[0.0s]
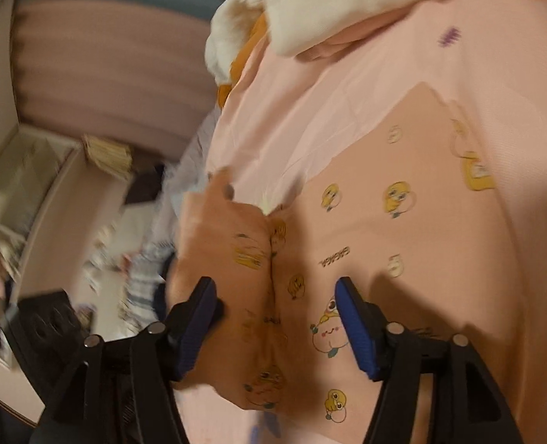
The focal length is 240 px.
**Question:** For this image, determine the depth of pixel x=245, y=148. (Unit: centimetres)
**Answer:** 46.7 cm

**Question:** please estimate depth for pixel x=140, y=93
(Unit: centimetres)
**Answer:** 109.7 cm

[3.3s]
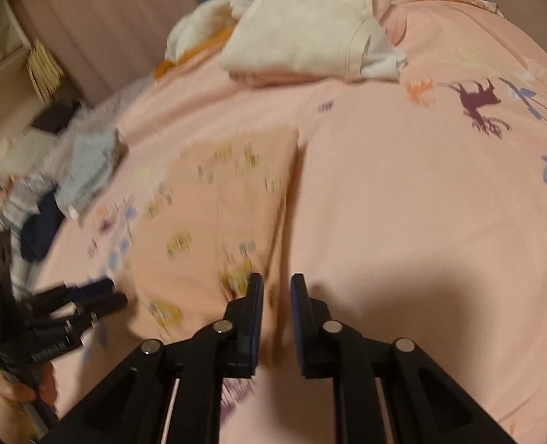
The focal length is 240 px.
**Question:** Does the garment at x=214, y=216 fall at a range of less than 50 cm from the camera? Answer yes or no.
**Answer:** Yes

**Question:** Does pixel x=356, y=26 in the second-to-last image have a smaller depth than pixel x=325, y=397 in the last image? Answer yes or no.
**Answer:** No

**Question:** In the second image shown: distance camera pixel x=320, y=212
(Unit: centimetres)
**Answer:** 17.7 cm

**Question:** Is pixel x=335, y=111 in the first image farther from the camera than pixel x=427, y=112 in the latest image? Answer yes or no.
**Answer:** Yes

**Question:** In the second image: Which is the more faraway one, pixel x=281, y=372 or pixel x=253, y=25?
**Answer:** Pixel x=253, y=25

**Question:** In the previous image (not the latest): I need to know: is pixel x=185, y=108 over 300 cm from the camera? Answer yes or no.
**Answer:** No

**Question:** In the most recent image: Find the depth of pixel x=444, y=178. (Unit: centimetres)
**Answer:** 14.4 cm

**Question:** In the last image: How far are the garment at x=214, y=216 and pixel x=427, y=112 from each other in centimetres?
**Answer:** 23.2 cm

